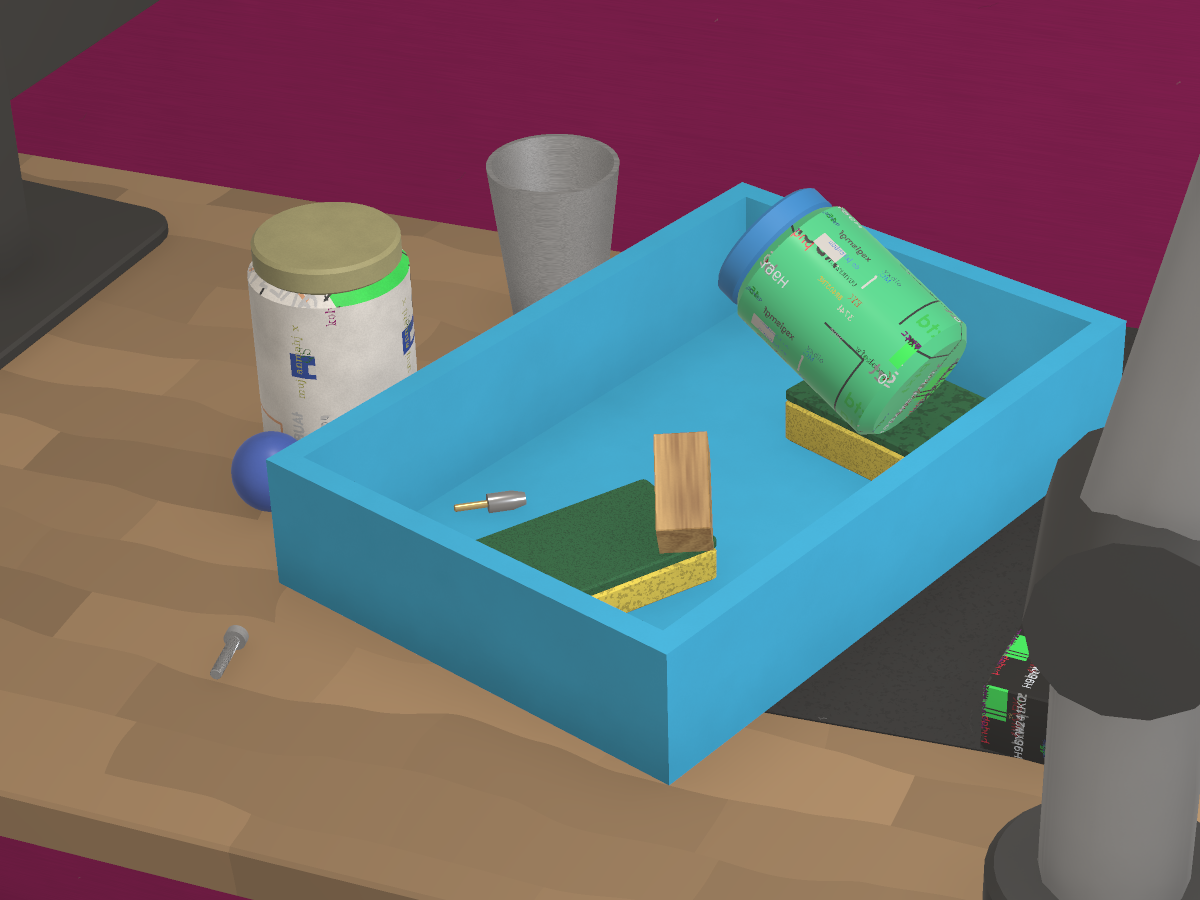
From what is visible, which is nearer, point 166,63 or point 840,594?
point 840,594

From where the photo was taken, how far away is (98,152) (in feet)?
7.136

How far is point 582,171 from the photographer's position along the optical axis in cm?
169.7

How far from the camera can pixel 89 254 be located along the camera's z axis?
1.772m

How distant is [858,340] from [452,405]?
217mm

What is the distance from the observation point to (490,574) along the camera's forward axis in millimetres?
1363

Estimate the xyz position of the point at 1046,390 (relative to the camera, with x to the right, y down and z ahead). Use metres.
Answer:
(0.230, -0.031, 1.496)

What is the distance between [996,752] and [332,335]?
411 mm

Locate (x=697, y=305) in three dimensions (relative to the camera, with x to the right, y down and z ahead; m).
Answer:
(0.056, -0.083, 1.670)

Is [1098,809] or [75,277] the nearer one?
[1098,809]

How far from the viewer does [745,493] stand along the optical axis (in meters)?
1.540

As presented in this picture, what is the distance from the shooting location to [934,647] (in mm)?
1425

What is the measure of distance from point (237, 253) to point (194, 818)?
542mm

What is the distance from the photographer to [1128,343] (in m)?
1.666

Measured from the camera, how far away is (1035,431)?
1.502 m

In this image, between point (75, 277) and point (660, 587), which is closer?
point (660, 587)

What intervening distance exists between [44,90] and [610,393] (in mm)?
719
